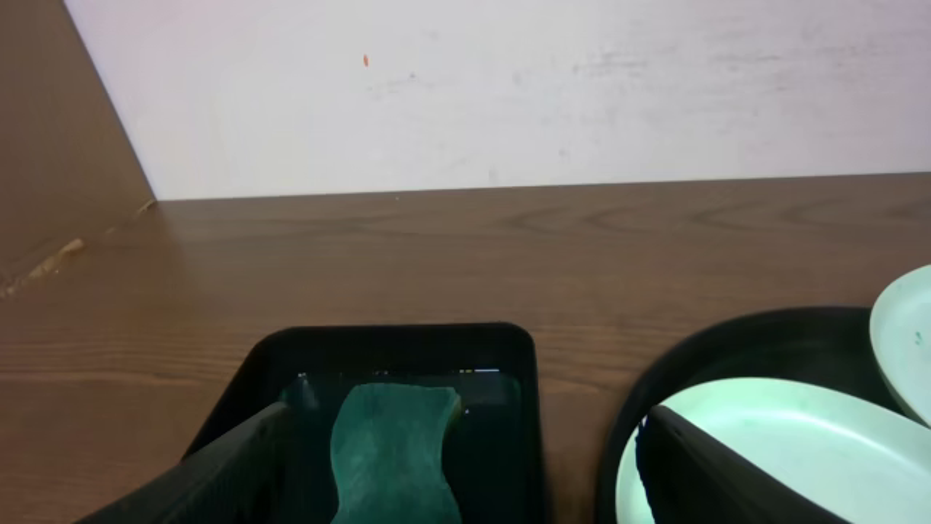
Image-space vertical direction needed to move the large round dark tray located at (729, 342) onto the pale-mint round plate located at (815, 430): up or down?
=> down
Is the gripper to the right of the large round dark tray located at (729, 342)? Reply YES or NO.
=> NO
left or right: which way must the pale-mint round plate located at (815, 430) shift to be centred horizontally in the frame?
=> left
